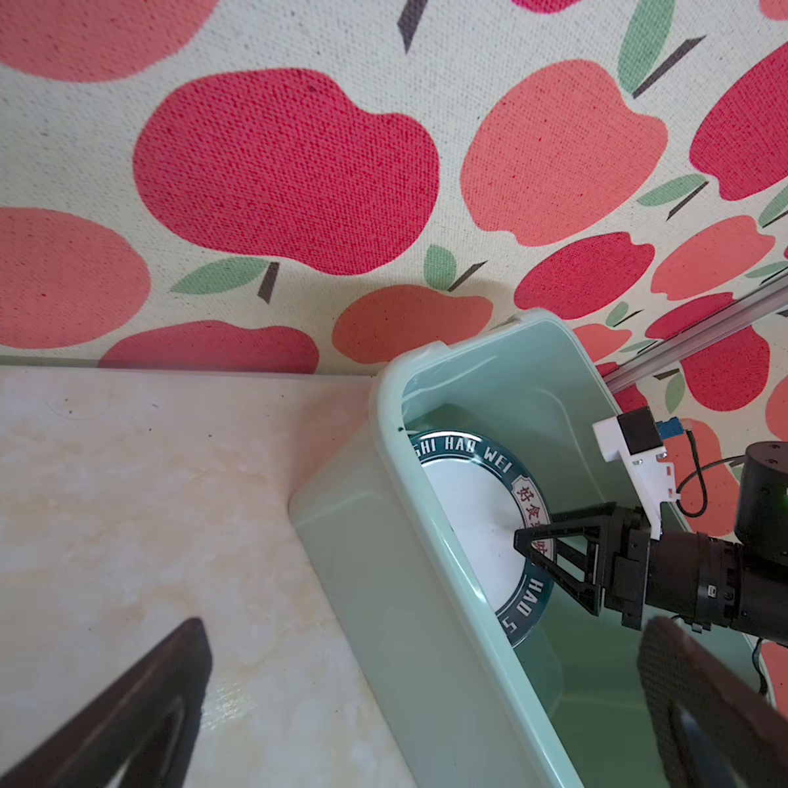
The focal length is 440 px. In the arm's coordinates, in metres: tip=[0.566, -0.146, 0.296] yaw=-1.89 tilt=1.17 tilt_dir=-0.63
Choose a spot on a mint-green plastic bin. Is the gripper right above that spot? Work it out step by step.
Mint-green plastic bin: at (477, 712)
Going straight down, the gripper lands at: (171, 691)
Gap right in the picture ≈ 0.144 m
Gap up in the picture ≈ -0.013 m
Picture right, in the arm's axes = (cos(yaw), sin(yaw)) = (cos(-1.89), sin(-1.89)) = (-0.314, -0.949)
Picture up, in the arm's axes = (-sin(yaw), cos(yaw)) = (0.949, -0.314)
Move = gap right · picture right + gap up · picture up = 0.144 · (-0.314, -0.949) + (-0.013) · (0.949, -0.314) = (-0.058, -0.133) m
Target = tip + move = (0.566, -0.146) + (-0.058, -0.133) = (0.508, -0.279) m
Distance to move = √((-0.058)² + (-0.133)²) = 0.145 m
Lined up (within 0.02 m)? 0.145 ≥ 0.02, so no
